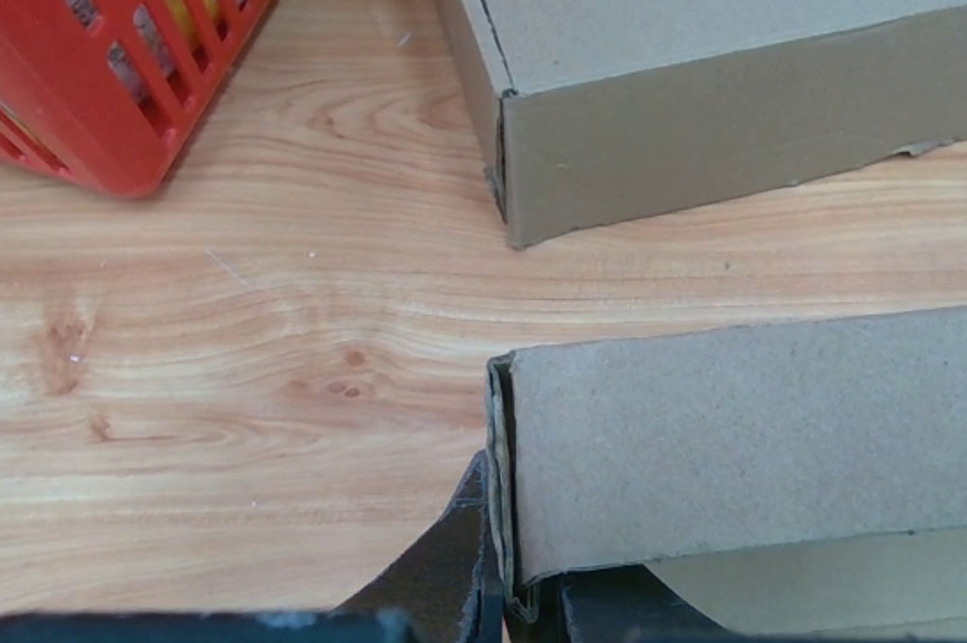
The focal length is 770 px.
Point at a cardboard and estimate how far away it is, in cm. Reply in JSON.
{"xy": [771, 435], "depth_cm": 8.7}
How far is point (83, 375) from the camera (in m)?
0.23
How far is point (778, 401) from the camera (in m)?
0.09
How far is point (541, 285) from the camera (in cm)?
24.6
